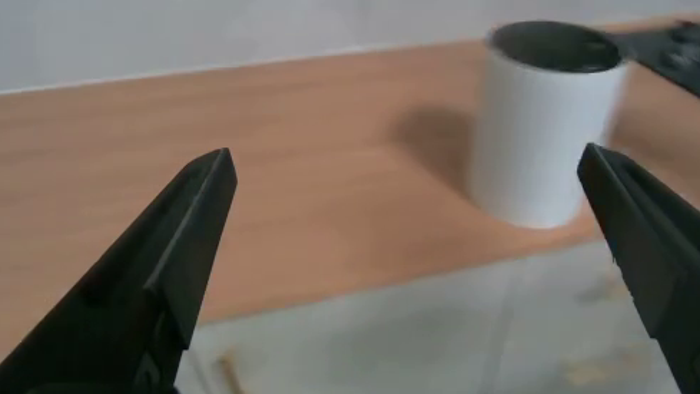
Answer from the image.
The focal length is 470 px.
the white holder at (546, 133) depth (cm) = 46.4
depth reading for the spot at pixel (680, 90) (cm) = 78.7
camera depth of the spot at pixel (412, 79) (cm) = 83.6
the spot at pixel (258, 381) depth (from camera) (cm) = 60.7
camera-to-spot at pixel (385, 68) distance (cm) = 88.1
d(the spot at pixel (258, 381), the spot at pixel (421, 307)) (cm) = 22.9
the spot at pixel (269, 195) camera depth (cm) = 60.4
